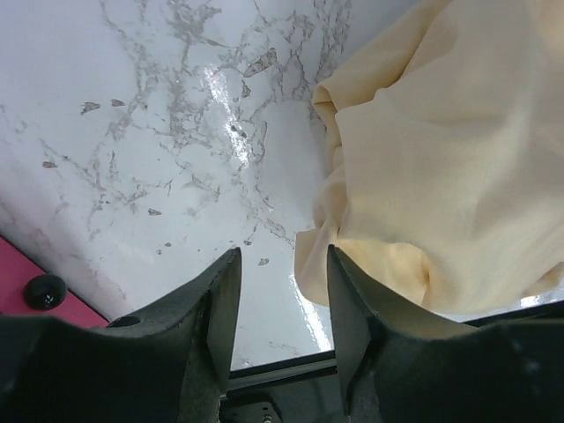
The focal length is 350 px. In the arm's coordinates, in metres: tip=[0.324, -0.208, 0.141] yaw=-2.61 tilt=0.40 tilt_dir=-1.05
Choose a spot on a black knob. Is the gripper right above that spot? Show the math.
Black knob: at (46, 290)
Going straight down, the gripper lands at: (284, 158)
Offset right in the picture ~ -0.196 m
Offset up in the picture ~ -0.099 m
Picture right, in the arm's axes = (cos(yaw), sin(yaw)) = (cos(-2.61), sin(-2.61)) = (-0.862, -0.507)
Picture up, in the arm's axes = (-sin(yaw), cos(yaw)) = (0.507, -0.862)
Move = offset right * picture right + offset up * picture up = -0.196 * (-0.862, -0.507) + (-0.099) * (0.507, -0.862) = (0.119, 0.185) m
Goal = tip + move = (0.324, -0.208) + (0.119, 0.185) = (0.443, -0.023) m
Distance to move = sqrt(0.119**2 + 0.185**2) = 0.220 m
Lined up (within 0.02 m)? 0.220 >= 0.02, so no
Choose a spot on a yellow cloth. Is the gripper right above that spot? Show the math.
Yellow cloth: at (441, 197)
Going straight down, the gripper lands at: (284, 158)
Offset right in the picture ~ 0.063 m
Offset up in the picture ~ 0.028 m (measured parallel to the ground, though from here the point appears below the landing spot)
Picture right, in the arm's axes = (cos(yaw), sin(yaw)) = (cos(-2.61), sin(-2.61)) = (-0.862, -0.507)
Picture up, in the arm's axes = (-sin(yaw), cos(yaw)) = (0.507, -0.862)
Move = offset right * picture right + offset up * picture up = 0.063 * (-0.862, -0.507) + 0.028 * (0.507, -0.862) = (-0.040, -0.056) m
Goal = tip + move = (0.324, -0.208) + (-0.040, -0.056) = (0.284, -0.264) m
Distance to move = sqrt((-0.040)**2 + (-0.056)**2) = 0.069 m
Lined up (within 0.02 m)? 0.069 >= 0.02, so no
